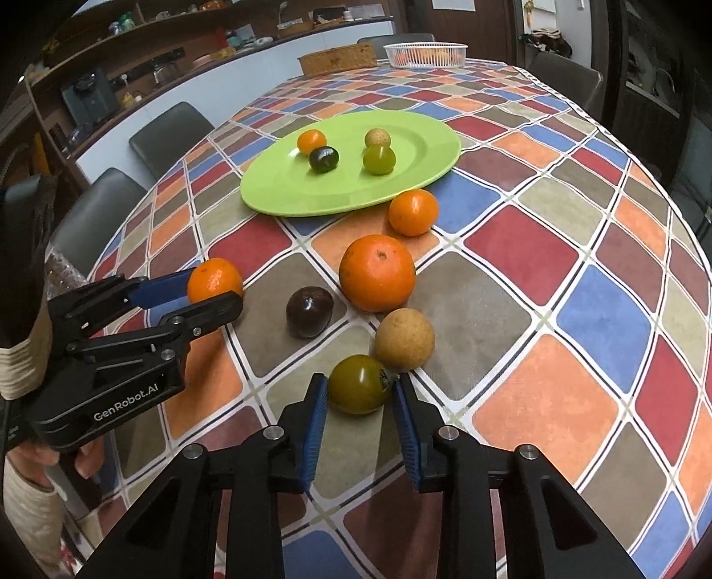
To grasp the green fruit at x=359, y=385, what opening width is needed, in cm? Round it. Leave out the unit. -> 3
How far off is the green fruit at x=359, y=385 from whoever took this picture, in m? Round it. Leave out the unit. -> 0.11
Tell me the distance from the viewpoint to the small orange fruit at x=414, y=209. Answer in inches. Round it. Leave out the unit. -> 6
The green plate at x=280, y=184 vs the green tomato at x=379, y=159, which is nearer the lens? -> green tomato
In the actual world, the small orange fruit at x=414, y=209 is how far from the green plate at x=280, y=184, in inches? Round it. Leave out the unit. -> 6
